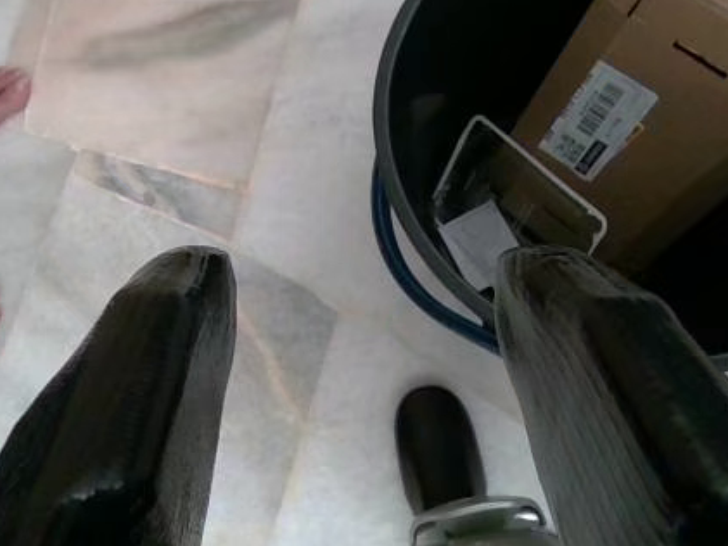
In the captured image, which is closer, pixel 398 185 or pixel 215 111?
pixel 398 185

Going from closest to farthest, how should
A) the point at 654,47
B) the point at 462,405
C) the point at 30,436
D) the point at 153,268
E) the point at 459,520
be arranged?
the point at 30,436
the point at 153,268
the point at 459,520
the point at 654,47
the point at 462,405

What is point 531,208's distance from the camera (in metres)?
0.640

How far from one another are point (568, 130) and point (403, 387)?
0.274 metres

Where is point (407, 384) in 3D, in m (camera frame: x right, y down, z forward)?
(0.038, 0.102, 0.668)

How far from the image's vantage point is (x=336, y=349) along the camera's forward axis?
67.7 centimetres

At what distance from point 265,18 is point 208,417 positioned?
72.1 cm

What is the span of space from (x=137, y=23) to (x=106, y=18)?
3.9 cm

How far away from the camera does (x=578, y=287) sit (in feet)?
0.269

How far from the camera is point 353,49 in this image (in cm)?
72.2

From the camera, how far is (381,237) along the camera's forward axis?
1.609ft

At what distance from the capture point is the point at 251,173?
0.712 metres

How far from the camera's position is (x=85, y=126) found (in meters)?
0.739

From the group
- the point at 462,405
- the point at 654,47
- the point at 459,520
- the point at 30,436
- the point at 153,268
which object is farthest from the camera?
the point at 462,405

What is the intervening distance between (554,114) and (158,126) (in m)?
0.409

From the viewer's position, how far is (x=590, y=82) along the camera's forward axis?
20.49 inches

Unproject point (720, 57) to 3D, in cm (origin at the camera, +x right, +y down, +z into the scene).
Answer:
(22.6, -13.7, 45.3)

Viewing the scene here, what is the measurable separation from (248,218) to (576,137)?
0.323 metres

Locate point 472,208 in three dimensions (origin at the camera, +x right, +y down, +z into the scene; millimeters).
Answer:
(102, -63, 673)

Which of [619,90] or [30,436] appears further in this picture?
[619,90]

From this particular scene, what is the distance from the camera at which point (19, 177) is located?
73.9 cm

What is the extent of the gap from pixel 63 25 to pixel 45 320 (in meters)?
0.338

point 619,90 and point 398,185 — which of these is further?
point 619,90
